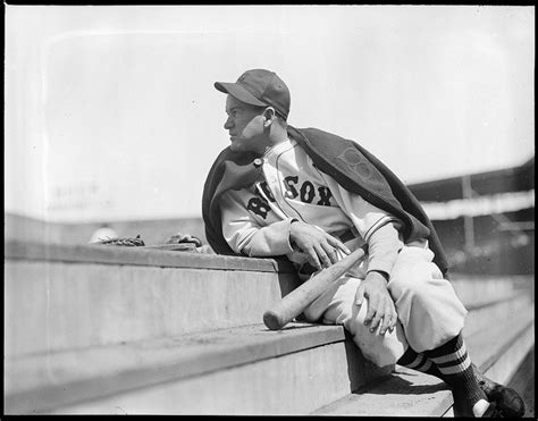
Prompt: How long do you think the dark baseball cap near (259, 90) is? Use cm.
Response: 26.0

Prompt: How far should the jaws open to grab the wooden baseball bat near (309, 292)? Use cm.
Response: 5.9

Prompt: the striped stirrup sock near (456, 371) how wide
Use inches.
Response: 4.0

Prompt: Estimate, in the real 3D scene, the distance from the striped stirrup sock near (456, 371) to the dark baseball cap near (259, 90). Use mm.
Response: 1156

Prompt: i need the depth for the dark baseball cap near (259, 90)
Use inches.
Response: 150.1

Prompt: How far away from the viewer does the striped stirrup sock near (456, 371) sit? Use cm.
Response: 352.0

